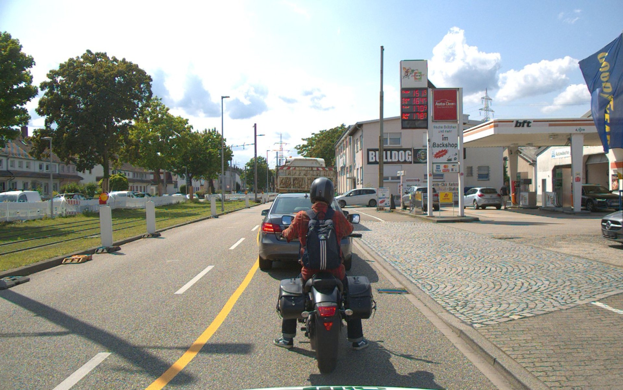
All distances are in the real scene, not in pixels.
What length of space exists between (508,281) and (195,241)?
10.3m

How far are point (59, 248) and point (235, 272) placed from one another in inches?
299

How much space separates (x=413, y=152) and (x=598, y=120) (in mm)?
33696

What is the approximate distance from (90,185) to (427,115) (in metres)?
58.5

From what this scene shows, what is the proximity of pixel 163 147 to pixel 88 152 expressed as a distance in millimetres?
11749

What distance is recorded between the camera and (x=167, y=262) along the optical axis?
38.7ft

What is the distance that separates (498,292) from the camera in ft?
25.5

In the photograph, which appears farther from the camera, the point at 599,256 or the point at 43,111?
the point at 43,111

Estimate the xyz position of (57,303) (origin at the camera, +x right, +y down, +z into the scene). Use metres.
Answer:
(-3.69, 1.52, 7.46)

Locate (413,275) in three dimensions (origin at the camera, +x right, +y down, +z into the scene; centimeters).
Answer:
(177, 144, 952)

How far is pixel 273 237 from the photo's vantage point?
9531mm

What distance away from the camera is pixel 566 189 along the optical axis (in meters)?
30.2

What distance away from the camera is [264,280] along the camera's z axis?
9016 mm

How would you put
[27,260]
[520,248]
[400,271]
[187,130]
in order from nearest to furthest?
[400,271] < [27,260] < [520,248] < [187,130]

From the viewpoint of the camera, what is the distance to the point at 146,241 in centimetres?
1691

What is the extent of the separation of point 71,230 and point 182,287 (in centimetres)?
1659

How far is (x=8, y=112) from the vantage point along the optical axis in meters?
25.5

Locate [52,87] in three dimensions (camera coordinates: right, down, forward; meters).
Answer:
(-20.12, -7.58, 39.92)

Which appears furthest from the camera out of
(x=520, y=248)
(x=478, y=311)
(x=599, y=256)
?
(x=520, y=248)

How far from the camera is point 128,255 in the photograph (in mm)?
13300

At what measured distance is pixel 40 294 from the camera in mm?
8395

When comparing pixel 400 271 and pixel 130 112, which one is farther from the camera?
pixel 130 112
